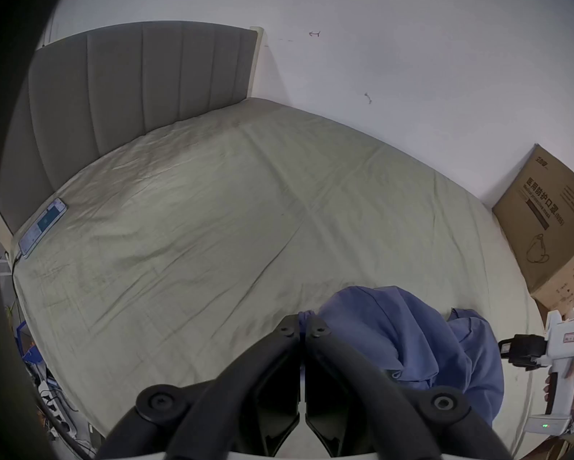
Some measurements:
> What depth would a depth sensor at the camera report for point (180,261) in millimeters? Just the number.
264
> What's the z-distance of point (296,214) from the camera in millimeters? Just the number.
373
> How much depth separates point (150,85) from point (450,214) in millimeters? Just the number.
125
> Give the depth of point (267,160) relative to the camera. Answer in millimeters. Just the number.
485
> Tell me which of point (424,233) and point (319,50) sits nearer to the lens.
point (424,233)
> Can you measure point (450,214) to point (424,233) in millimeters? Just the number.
238
